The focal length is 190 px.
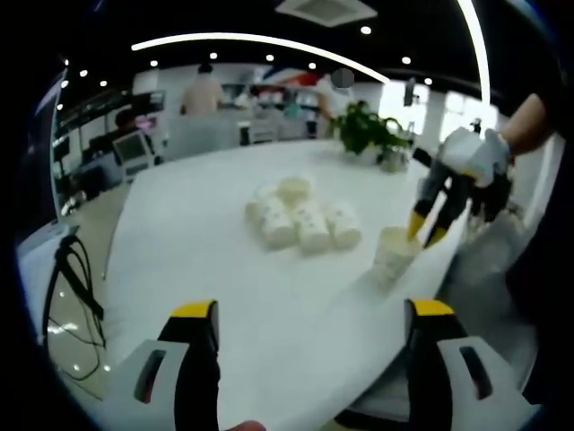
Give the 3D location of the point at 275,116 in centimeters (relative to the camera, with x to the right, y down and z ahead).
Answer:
(-48.8, -174.5, 285.8)

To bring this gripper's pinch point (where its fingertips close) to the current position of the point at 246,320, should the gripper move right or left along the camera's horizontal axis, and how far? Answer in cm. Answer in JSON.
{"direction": "left", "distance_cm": 7.6}

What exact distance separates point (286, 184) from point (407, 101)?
2.185 meters

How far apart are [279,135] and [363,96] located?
3859 millimetres

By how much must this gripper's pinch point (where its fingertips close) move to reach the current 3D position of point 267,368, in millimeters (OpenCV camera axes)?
(-40, 121, 44)

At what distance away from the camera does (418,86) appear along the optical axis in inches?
141.62

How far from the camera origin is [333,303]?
258mm

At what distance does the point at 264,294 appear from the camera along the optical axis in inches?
10.30

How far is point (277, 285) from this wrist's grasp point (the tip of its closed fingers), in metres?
0.167

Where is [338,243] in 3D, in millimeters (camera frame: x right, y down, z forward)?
(63, 44, 350)

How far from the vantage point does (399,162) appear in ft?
2.767

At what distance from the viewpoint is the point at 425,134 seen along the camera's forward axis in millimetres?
4053

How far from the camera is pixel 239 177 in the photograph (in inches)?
25.42

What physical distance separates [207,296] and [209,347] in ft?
0.689

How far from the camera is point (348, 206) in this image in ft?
1.250

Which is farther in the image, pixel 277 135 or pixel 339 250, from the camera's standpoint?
pixel 277 135

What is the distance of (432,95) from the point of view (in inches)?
135.45

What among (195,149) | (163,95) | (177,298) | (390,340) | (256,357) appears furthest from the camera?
(163,95)

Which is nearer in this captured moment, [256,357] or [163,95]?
[256,357]

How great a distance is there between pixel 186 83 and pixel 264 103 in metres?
2.212

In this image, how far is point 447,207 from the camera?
0.219 m

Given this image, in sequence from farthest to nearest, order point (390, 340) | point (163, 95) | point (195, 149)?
point (163, 95)
point (195, 149)
point (390, 340)

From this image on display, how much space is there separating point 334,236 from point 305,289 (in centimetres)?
11.8

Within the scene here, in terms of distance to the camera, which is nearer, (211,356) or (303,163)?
(211,356)

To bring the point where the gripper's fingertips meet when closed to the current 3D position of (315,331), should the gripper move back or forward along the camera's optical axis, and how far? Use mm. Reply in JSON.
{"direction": "forward", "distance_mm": 93}

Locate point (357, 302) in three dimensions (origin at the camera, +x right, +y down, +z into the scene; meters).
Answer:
(0.079, 0.122, 0.260)

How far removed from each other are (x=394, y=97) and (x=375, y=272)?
19.296 feet
